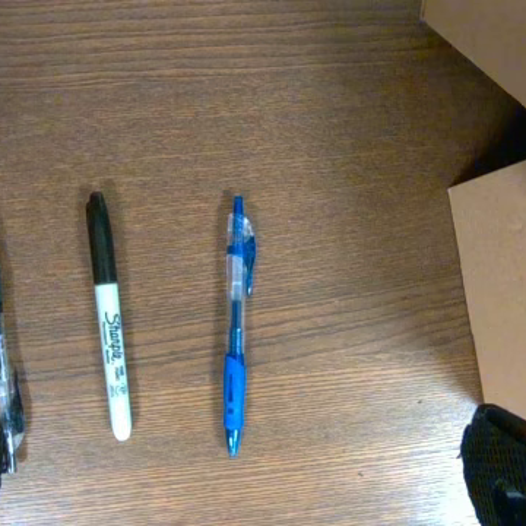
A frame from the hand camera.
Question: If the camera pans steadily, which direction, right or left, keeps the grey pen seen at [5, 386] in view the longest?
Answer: Left.

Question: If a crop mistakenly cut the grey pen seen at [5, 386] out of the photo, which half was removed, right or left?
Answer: Left.

